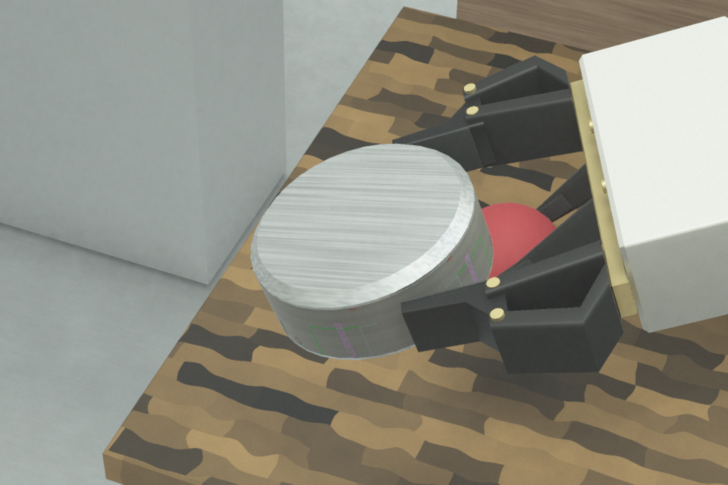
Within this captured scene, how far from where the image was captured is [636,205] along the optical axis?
51.4 cm

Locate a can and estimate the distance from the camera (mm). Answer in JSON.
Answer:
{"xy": [368, 247], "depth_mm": 547}

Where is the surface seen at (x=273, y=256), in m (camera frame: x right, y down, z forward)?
(-0.032, 0.005, 0.560)

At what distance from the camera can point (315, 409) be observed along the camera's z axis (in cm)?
100.6

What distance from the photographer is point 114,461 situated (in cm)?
97.9

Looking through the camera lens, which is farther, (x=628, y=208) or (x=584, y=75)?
(x=584, y=75)

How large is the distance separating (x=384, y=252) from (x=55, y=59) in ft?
4.61

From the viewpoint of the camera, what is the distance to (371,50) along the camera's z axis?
2433mm

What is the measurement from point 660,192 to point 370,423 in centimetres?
50.9

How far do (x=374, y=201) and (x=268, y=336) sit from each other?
0.50 metres

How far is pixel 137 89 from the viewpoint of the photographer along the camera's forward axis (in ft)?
6.09

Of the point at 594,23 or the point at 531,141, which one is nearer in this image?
the point at 531,141

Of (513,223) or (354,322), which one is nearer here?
(354,322)

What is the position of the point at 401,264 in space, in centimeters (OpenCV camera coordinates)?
(1.3, 0.8, 53.5)

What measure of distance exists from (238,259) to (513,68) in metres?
0.53

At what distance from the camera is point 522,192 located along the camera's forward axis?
1.17 m

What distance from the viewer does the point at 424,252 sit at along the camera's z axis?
1.757ft

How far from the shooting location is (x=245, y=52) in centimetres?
194.1
